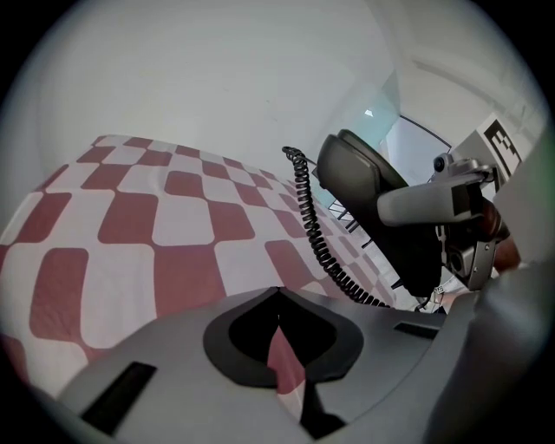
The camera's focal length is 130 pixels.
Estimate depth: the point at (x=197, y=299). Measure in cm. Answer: Depth: 10 centimeters.
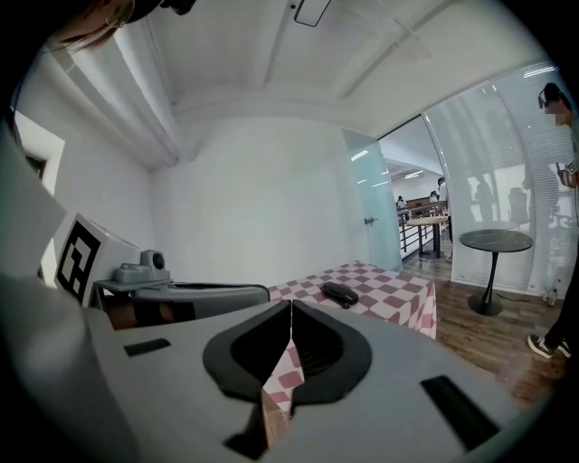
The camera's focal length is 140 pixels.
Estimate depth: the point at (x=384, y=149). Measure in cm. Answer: Depth: 209 centimeters.
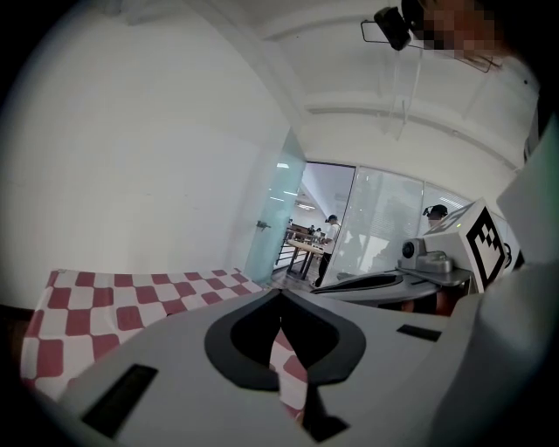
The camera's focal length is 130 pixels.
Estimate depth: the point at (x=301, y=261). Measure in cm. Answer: Depth: 375 centimeters.
